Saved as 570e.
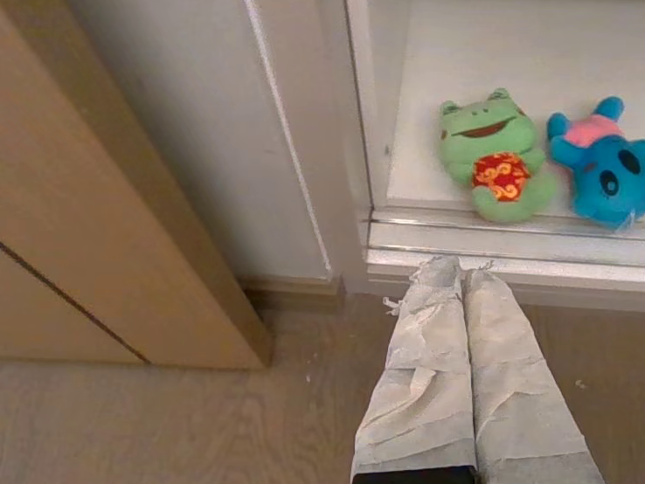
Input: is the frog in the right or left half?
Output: right
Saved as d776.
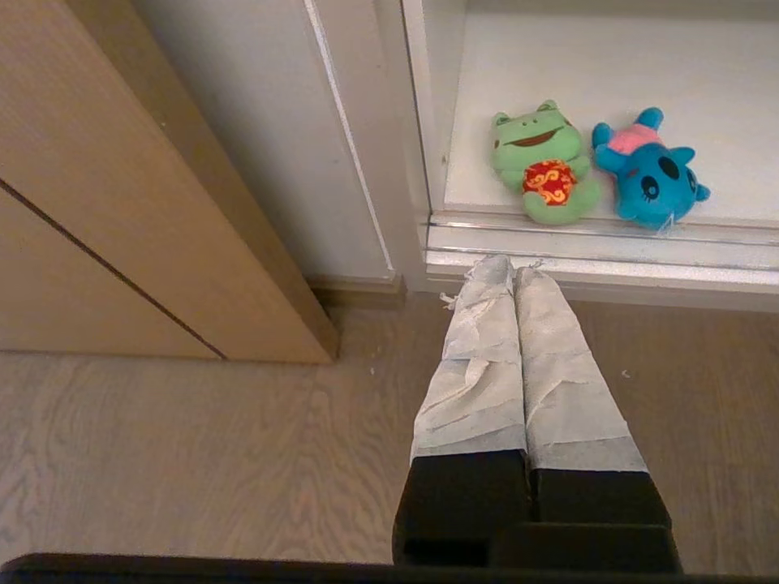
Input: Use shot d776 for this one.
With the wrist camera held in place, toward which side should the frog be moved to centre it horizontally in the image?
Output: left
